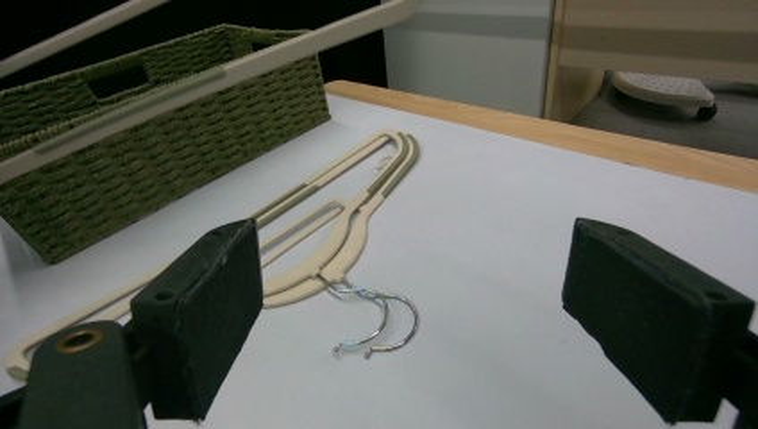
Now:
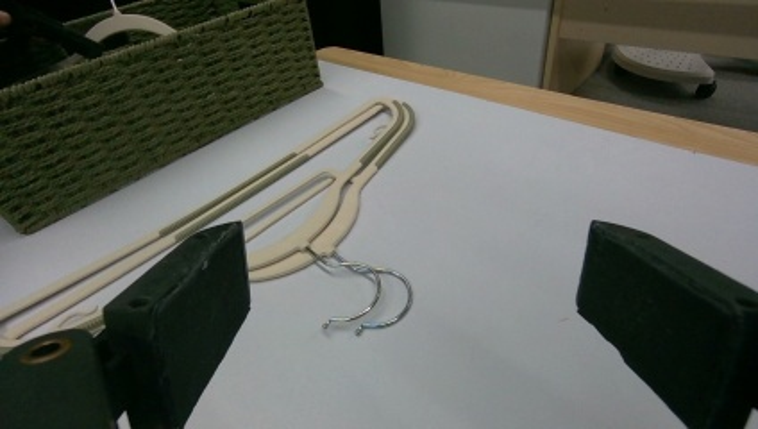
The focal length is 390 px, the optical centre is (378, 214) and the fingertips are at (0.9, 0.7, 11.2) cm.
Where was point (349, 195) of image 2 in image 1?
[357, 224]
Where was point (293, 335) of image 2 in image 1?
[305, 359]
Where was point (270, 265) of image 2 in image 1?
[282, 292]
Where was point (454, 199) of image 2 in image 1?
[458, 226]
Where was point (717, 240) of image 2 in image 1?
[710, 263]
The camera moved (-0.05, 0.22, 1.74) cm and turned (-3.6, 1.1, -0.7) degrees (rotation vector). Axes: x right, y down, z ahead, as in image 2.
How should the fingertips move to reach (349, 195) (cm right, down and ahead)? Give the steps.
Match in image 1: (357, 224)
Lens distortion: small
Corrected for the turn = (357, 224) rotated by (3.6, -1.1, 0.7) degrees = (349, 199)
Shift in y = 199 - 195 = 4 px, too small to triangulate
Estimated depth ≈ 34.2 cm
Right of the camera = (x - centre x) · depth / focal length = (349 - 378) · 34.2 / 390 = -2.5 cm
Down from the camera = (y - centre y) · depth / focal length = (195 - 214) · 34.2 / 390 = -1.7 cm
Offset = (right, down, depth) - fingertips = (-2.5, -1.7, 34.2) - (0.9, 0.7, 11.2) = (-3.4, -2.4, 23.0) cm
Between the fingers? no
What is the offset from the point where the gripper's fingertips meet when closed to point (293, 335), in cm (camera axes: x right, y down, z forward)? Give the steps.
Match in image 1: (305, 359)
Lens distortion: small
Corrected for the turn = (305, 359) rotated by (3.6, -1.1, 0.7) degrees = (297, 331)
Shift in x = 297 - 293 = 4 px, too small to triangulate
Estimated depth ≈ 24.6 cm
Right of the camera = (x - centre x) · depth / focal length = (293 - 378) · 24.6 / 390 = -5.4 cm
Down from the camera = (y - centre y) · depth / focal length = (335 - 214) · 24.6 / 390 = 7.6 cm
Offset = (right, down, depth) - fingertips = (-5.4, 7.6, 24.6) - (0.9, 0.7, 11.2) = (-6.3, 6.9, 13.4) cm
Between the fingers? no
